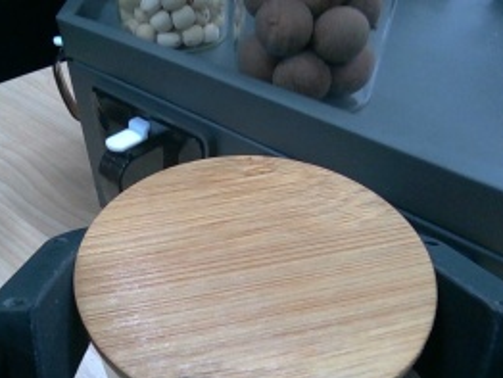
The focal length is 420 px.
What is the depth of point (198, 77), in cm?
15.0
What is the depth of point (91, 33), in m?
0.182
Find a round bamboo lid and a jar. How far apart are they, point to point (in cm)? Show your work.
Round bamboo lid: pixel (256, 286), depth ≈ 5.8 cm
Jar: pixel (183, 23), depth ≈ 19.7 cm
Difference in the image plane ≈ 10.7 cm
Depth difference = 19.7 - 5.8 = 13.9 cm
Straight-line distance = √(difference in the image plane² + depth difference²) = √(10.7² + 13.9²) = 17.5 cm
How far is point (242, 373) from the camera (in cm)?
4.9
